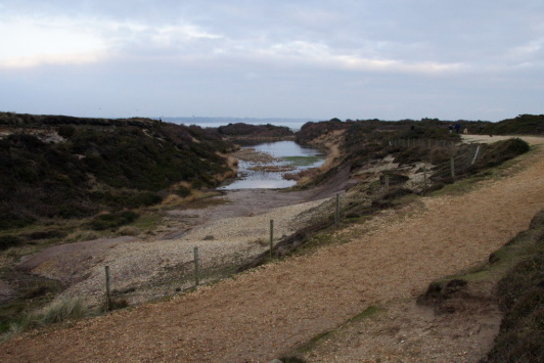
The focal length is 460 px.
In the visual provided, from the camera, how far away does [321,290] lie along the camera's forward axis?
33.4ft

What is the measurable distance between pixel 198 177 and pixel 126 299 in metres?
36.4

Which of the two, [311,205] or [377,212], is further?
[311,205]

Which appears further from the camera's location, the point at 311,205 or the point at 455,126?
the point at 455,126

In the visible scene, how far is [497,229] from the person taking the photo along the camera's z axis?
41.4ft

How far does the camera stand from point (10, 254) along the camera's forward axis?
72.4 feet

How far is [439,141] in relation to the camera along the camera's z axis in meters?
36.8

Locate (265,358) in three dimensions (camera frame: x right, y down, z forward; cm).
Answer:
(-11, 283, 725)

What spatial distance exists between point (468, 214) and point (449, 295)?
25.9ft

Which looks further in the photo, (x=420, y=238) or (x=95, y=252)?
(x=95, y=252)

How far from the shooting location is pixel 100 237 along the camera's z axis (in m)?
24.8

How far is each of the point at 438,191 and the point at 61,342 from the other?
1435 cm

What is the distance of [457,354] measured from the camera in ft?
19.0

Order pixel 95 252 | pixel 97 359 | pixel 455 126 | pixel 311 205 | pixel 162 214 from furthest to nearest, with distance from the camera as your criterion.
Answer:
pixel 455 126, pixel 162 214, pixel 311 205, pixel 95 252, pixel 97 359

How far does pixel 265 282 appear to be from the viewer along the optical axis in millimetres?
11377

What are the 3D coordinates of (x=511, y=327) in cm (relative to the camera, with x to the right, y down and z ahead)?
(294, 179, 554)

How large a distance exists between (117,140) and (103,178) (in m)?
11.4

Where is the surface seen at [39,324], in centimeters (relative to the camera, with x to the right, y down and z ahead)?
(-538, 331, 1055)

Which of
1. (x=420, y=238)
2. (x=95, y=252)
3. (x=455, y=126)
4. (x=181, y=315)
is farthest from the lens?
(x=455, y=126)

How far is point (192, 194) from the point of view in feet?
131

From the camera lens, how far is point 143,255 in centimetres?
1884

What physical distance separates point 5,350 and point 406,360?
318 inches

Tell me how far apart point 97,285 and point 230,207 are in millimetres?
18187
